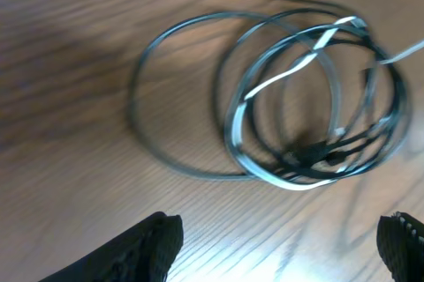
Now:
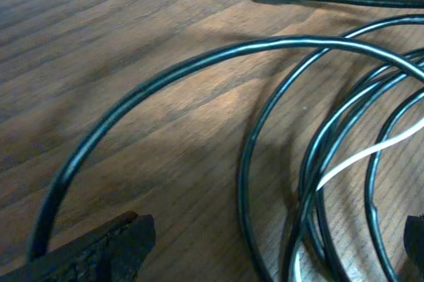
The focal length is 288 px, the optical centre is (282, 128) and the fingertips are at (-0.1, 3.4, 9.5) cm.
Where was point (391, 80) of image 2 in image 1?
[295, 42]
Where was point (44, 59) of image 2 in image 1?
[126, 10]
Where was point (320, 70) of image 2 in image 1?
[265, 34]
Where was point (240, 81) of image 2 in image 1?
[222, 34]
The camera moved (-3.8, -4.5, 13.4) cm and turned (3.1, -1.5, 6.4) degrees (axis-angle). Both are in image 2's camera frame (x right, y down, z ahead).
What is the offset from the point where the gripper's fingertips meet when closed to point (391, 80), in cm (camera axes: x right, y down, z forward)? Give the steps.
In image 1: (295, 42)
Lens distortion: small
Corrected for the turn = (295, 42) rotated by (-3.1, 1.5, -6.4) degrees = (294, 57)
Disparity in x = 294 - 391 = -97 px
Pixels from centre = 294 - 282 = 12 px
Depth = (focal length * move right - pixels from centre * move ahead) / disparity = (288 * (-3.8) - 12 * 13.4) / (-97) = (-1094.4 - 160.8) / (-97) = -1255.2 / (-97) = 12.9 cm
Right of the camera = (x - centre x) * depth / focal length = (391 - 282) * 12.9 / 288 = 4.9 cm
Down from the camera = (y - centre y) * depth / focal length = (80 - 128) * 12.9 / 288 = -2.2 cm
From the fingertips = (right, down, depth) - fingertips = (4.9, -2.2, 12.9) - (-0.1, 3.4, 9.5) = (5.0, -5.6, 3.4) cm
Is that point where the fingertips would close? no
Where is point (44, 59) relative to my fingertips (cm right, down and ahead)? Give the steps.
In image 1: (126, 10)
Lens distortion: small
Corrected for the turn = (126, 10) rotated by (-3.1, 1.5, -6.4) degrees = (128, 46)
Disparity in x = 128 - 44 = 84 px
Pixels from centre = 128 - 282 = -154 px
Depth = (focal length * move right - pixels from centre * move ahead) / disparity = (288 * (-3.8) - (-154) * 13.4) / 84 = (-1094.4 - (-2063.6)) / 84 = 969.2 / 84 = 11.5 cm
Right of the camera = (x - centre x) * depth / focal length = (44 - 282) * 11.5 / 288 = -9.5 cm
Down from the camera = (y - centre y) * depth / focal length = (59 - 128) * 11.5 / 288 = -2.8 cm
From the fingertips = (right, down, depth) - fingertips = (-9.5, -2.8, 11.5) - (-0.1, 3.4, 9.5) = (-9.4, -6.2, 2.0) cm
Is that point where the fingertips would close? no
